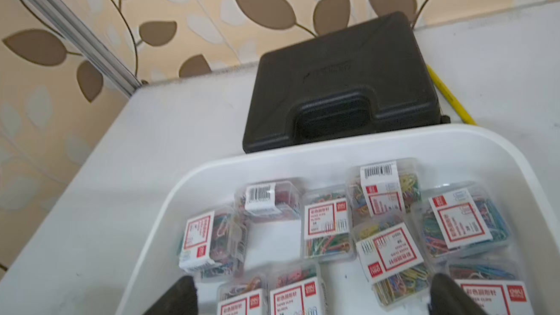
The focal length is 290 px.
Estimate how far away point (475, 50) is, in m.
0.400
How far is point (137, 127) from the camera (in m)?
0.609
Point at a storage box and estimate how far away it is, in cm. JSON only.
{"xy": [460, 152], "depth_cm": 26.6}
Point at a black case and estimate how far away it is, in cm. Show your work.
Position in the image: (347, 83)
Edges: (252, 93), (425, 66)
Apparent span = √((425 - 252)² + (93 - 66)²) = 175 px
Actual span ≈ 22.9 cm
Distance = focal length × actual span / apparent span = 290 × 22.9 / 175 = 37.9 cm
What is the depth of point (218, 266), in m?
0.301
